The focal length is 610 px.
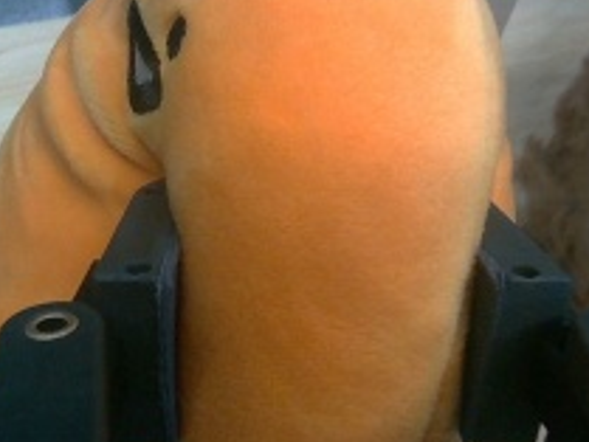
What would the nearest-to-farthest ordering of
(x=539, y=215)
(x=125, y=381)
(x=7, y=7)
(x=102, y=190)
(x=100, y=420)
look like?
(x=100, y=420) < (x=125, y=381) < (x=102, y=190) < (x=539, y=215) < (x=7, y=7)

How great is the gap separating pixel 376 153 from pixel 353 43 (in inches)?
0.55

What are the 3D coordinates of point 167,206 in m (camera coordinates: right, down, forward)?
(-0.019, -0.002, 0.092)

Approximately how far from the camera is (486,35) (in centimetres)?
8.3

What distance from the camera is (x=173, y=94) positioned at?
0.084 m

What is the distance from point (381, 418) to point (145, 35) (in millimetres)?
65

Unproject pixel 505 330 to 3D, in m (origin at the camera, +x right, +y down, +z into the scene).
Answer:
(0.027, 0.014, 0.081)

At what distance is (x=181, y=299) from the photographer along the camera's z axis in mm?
84

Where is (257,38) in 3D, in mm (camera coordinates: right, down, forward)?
(-5, -23, 76)

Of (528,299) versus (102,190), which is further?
(102,190)

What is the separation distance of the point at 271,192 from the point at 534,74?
33.1 cm

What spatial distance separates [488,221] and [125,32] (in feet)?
0.217

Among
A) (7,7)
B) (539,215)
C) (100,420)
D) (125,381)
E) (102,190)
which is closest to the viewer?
(100,420)

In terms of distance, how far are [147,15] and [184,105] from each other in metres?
0.020

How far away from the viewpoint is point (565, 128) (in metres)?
0.224

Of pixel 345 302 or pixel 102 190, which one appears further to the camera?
pixel 102 190

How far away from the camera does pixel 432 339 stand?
0.261 feet

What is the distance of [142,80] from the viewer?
94 millimetres

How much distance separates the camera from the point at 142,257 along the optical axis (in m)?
0.079

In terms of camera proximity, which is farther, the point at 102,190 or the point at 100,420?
the point at 102,190

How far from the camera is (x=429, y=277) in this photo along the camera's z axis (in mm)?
78

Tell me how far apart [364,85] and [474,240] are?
0.083ft

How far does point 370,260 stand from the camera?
2.98 inches
